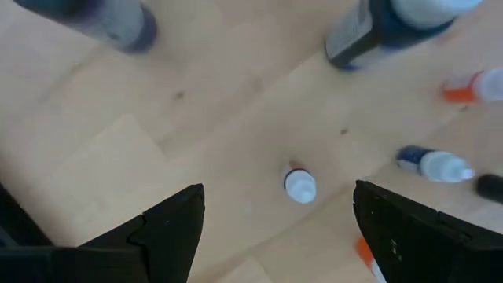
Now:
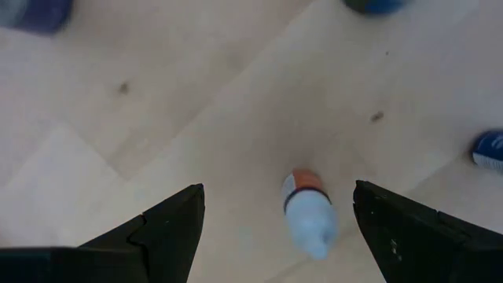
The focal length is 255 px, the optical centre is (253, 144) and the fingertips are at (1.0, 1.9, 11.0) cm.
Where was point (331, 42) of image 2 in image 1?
[319, 84]
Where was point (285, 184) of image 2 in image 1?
[283, 168]
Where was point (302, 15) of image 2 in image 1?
[302, 65]
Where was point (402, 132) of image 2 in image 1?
[358, 142]
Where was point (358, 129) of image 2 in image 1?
[331, 138]
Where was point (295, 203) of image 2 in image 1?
[290, 179]
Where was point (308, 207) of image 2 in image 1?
[299, 181]
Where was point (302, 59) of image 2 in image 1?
[300, 91]
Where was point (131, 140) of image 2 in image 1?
[177, 132]
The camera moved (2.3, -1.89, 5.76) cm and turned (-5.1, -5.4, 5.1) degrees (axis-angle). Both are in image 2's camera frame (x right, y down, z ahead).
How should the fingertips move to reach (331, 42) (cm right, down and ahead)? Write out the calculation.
Same point in image 1: (319, 84)
Lens distortion: small
With the camera's turn undone = (319, 84) rotated by (5.1, 5.4, -5.1) degrees = (340, 50)
Parallax in x = 340 - 331 = 9 px, too small to triangulate
Depth ≈ 10.7 cm
Right of the camera = (x - centre x) · depth / focal length = (331 - 253) · 10.7 / 255 = 3.3 cm
Down from the camera = (y - centre y) · depth / focal length = (42 - 144) · 10.7 / 255 = -4.3 cm
From the fingertips = (right, down, depth) - fingertips = (3.3, -4.3, 10.7) - (1.0, 1.9, 11.0) = (2.3, -6.2, -0.3) cm
If I closed now, would that point be between the fingertips? no
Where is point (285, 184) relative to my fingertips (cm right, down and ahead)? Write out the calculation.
Same point in image 1: (283, 168)
Lens distortion: small
With the camera's turn undone = (283, 168) rotated by (5.1, 5.4, -5.1) degrees = (309, 142)
Parallax in y = 142 - 184 = -42 px
Pixels from centre = 142 - 144 = -2 px
Depth = (focal length · move down - pixels from centre · move ahead) / parallax = (255 · (-1.89) - (-2) · 5.76) / (-42) = (-481.95 - (-11.52)) / (-42) = -470.43 / (-42) = 11.2 cm
Right of the camera = (x - centre x) · depth / focal length = (285 - 253) · 11.2 / 255 = 1.4 cm
Down from the camera = (y - centre y) · depth / focal length = (184 - 144) · 11.2 / 255 = 1.8 cm
From the fingertips = (right, down, depth) - fingertips = (1.4, 1.8, 11.2) - (1.0, 1.9, 11.0) = (0.4, -0.1, 0.2) cm
If I closed now, would that point be between the fingertips? yes
